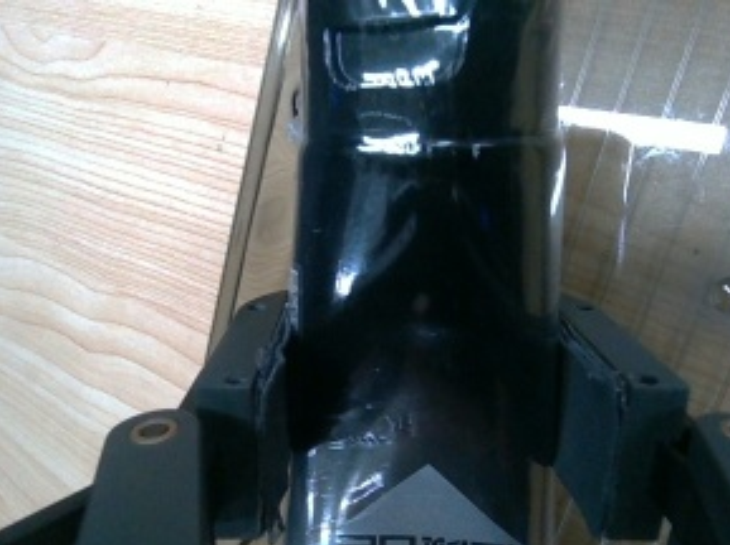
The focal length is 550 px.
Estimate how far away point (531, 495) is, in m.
0.080
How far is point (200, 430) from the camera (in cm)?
6.8
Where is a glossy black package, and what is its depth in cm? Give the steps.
Pixel: (425, 271)
Edge pixels: (292, 298), (558, 304)
Apparent size = √((558 − 292)² + (304 − 298)²) = 266 px
Actual size ≈ 4.0 cm
Distance from the camera = focal length × actual size ÷ apparent size = 550 × 4.0 ÷ 266 = 8.3 cm
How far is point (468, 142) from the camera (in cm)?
7.3
